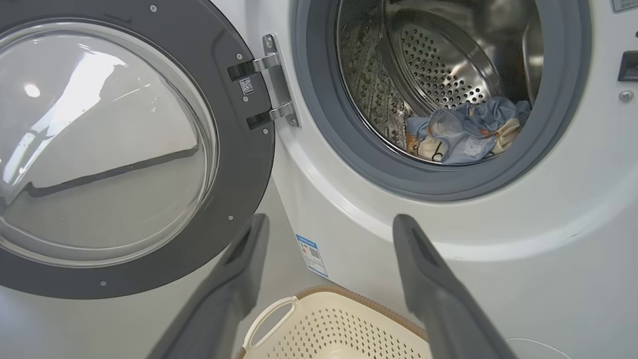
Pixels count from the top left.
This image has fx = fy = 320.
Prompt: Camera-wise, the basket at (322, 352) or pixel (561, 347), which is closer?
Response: Pixel (561, 347)

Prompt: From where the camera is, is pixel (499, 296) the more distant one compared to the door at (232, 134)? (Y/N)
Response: N

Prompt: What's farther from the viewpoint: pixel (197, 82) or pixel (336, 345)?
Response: Pixel (336, 345)

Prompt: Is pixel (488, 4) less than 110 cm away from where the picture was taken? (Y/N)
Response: Y

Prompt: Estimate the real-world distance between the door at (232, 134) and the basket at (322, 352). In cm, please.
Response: 39.6 cm

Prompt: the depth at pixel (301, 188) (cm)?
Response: 53.9 cm

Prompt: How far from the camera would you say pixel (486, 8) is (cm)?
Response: 47.9 cm

